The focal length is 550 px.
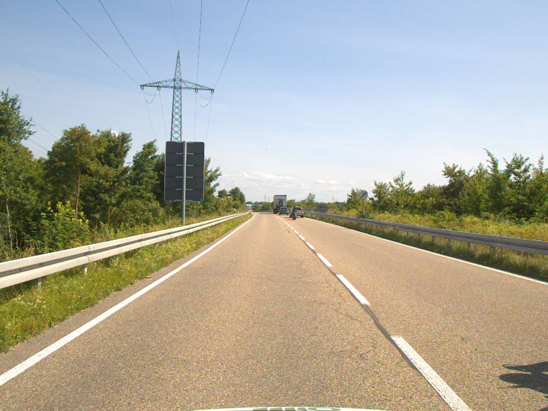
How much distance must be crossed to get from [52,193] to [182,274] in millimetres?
23002

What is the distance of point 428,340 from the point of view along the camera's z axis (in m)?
6.44

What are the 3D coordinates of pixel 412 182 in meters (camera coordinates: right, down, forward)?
(14.07, -2.21, 56.32)

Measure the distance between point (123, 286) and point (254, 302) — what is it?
258cm

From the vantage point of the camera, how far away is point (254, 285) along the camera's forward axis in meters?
10.7

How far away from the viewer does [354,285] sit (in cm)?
1097

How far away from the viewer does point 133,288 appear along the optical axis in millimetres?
10121

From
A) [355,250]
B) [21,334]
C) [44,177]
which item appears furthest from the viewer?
[44,177]

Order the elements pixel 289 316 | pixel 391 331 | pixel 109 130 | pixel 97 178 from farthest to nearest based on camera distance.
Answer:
1. pixel 109 130
2. pixel 97 178
3. pixel 289 316
4. pixel 391 331

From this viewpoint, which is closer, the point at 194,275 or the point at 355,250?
the point at 194,275

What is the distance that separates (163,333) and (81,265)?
3.62 meters

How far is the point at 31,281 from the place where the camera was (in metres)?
7.73

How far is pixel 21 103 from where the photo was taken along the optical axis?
84.1 ft

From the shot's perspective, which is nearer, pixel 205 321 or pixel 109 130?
pixel 205 321

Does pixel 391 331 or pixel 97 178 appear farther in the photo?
pixel 97 178

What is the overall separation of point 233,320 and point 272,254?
1070cm

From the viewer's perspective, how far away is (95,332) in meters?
6.58

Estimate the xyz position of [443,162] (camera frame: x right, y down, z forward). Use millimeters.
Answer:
(13343, -3198, 43600)

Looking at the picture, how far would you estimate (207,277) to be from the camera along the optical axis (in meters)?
11.8

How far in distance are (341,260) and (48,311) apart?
34.7 ft

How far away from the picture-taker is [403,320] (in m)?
7.49

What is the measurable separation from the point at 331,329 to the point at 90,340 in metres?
2.89

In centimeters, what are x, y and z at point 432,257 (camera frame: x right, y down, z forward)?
(487, 153, 1707)
